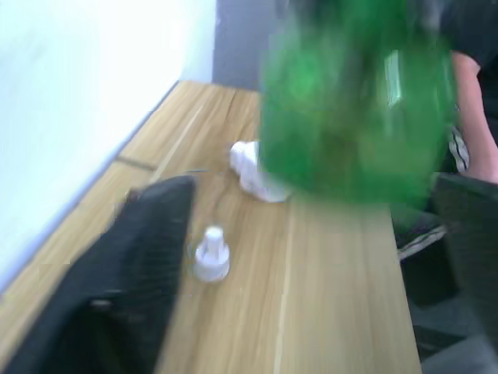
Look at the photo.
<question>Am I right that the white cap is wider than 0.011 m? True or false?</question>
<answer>true</answer>
